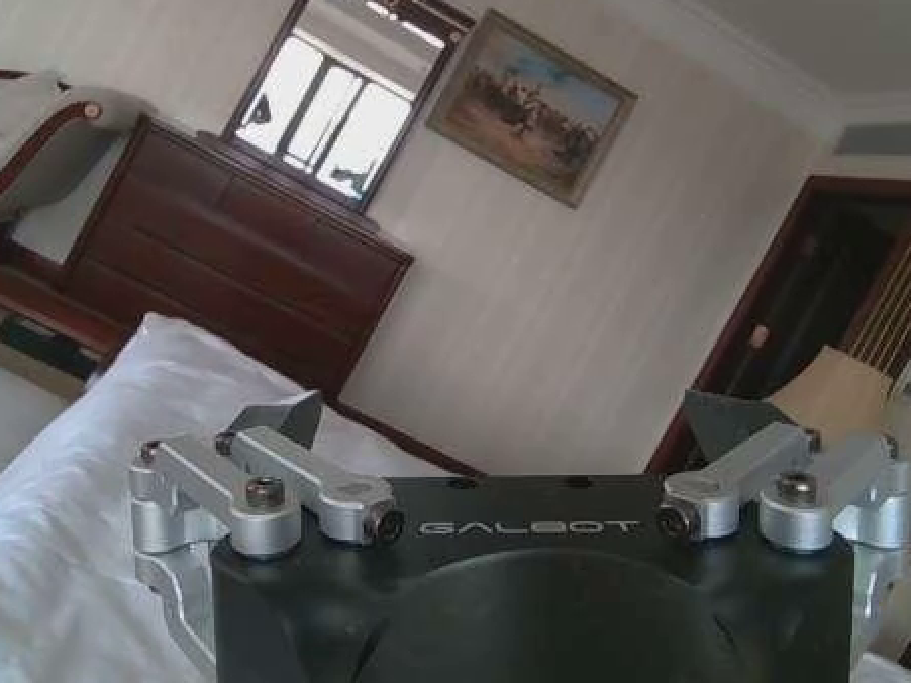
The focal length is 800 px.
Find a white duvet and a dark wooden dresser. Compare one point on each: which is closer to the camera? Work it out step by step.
White duvet: at (21, 603), depth ≈ 70.7 cm
Dark wooden dresser: at (200, 235), depth ≈ 301.2 cm
Comparison: 70.7 < 301.2
Closer: white duvet
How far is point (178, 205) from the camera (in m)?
2.990
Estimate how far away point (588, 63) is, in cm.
367.6
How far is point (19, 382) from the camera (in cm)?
145.2
